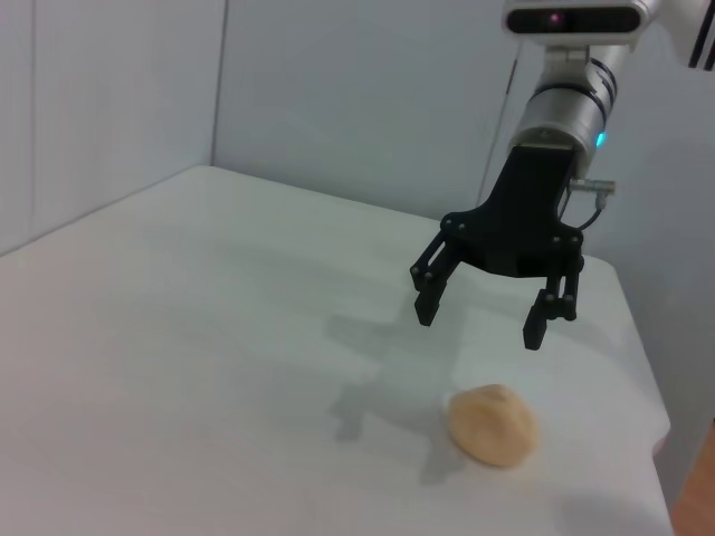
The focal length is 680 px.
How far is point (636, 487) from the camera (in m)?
0.472
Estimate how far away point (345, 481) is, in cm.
42.1
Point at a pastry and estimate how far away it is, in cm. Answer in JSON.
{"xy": [493, 426], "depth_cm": 45.5}
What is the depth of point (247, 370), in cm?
51.2
